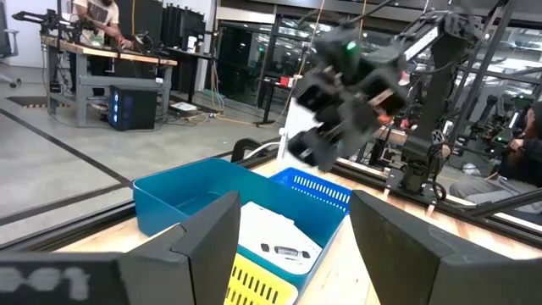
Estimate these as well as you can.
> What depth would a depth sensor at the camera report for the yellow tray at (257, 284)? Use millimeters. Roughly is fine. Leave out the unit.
270
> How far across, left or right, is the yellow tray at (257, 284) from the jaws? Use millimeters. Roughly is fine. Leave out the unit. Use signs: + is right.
-25
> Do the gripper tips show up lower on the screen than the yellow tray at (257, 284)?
no
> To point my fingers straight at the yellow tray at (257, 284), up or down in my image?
down
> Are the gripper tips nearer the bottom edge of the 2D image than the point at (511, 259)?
no
